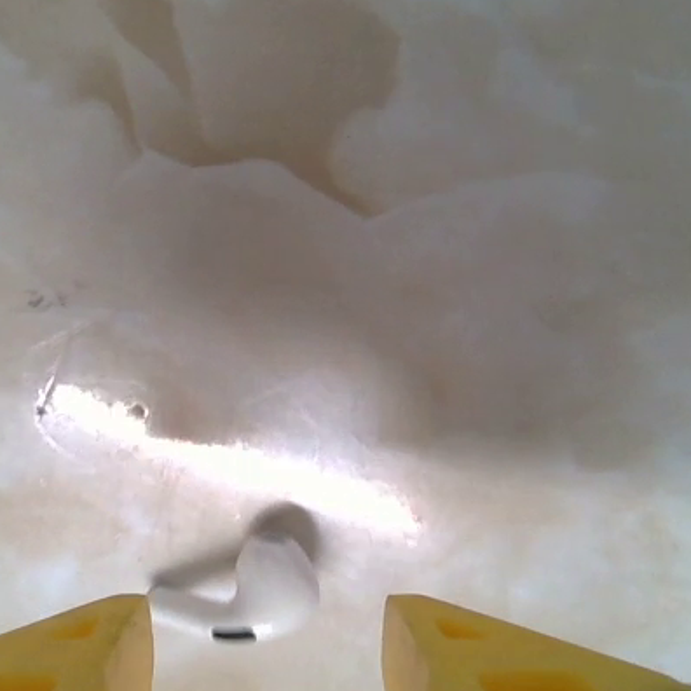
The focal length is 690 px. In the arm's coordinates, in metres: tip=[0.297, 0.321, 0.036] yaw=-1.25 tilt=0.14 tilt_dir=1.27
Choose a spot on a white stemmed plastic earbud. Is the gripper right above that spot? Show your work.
White stemmed plastic earbud: at (267, 580)
Where the gripper would land: (285, 511)
Gap right in the picture: about -0.003 m
Gap up in the picture: about -0.011 m
Picture right, in the arm's axes = (cos(yaw), sin(yaw)) = (cos(-1.25), sin(-1.25)) = (0.315, -0.949)
Picture up, in the arm's axes = (-sin(yaw), cos(yaw)) = (0.949, 0.315)
Move = gap right * picture right + gap up * picture up = -0.003 * (0.315, -0.949) + (-0.011) * (0.949, 0.315) = (-0.011, -0.001) m
New position = tip + move = (0.297, 0.321) + (-0.011, -0.001) = (0.286, 0.320) m
Distance to move = sqrt((-0.011)^2 + (-0.001)^2) = 0.011 m
Lined up (within 0.02 m)? 0.011 < 0.02, so yes
